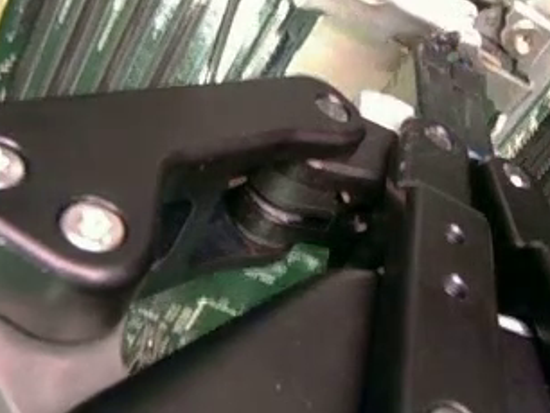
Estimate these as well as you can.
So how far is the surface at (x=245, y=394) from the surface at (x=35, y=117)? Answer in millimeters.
39 mm
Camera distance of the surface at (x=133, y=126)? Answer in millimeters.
90 mm
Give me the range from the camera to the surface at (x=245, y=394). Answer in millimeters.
70 mm
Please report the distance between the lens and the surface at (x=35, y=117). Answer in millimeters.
83 mm
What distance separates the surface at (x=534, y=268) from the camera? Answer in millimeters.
98 mm
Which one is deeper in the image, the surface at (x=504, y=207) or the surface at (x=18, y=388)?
the surface at (x=504, y=207)
